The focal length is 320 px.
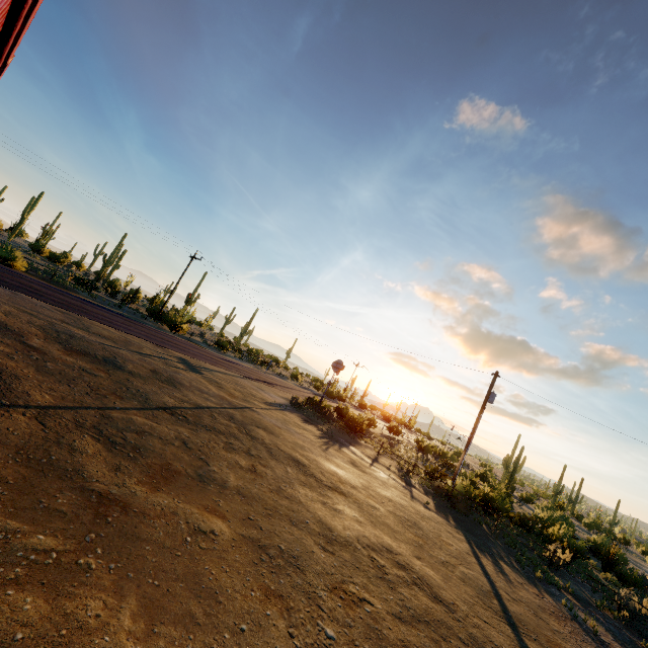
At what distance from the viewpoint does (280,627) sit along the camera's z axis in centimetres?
431

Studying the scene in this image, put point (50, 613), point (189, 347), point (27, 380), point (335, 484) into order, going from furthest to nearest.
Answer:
point (189, 347)
point (335, 484)
point (27, 380)
point (50, 613)

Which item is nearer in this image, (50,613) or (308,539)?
(50,613)

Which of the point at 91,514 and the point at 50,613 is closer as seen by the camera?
the point at 50,613

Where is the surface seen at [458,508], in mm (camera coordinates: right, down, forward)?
(7065, 9731, 17062)

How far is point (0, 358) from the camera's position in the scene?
7.82 metres

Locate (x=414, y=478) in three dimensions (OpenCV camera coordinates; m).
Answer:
(5.70, 9.71, 20.38)

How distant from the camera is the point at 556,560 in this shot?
15289 mm

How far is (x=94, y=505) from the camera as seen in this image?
479cm

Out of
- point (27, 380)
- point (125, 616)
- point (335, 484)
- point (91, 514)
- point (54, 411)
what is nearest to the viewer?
point (125, 616)

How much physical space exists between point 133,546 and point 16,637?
1.65 metres

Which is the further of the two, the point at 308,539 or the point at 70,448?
the point at 308,539

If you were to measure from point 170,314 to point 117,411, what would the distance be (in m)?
27.9

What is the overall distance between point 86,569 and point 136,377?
8.98 metres

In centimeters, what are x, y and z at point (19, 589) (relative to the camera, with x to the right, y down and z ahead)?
(-301, 263, 320)

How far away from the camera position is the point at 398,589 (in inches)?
261

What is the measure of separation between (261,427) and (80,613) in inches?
399

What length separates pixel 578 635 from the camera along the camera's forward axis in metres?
9.09

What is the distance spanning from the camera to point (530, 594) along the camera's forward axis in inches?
408

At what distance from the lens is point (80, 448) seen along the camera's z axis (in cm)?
596

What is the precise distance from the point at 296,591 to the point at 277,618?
721mm

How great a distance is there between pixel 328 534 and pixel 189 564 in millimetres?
3760

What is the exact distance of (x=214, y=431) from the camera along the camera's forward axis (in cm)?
1032
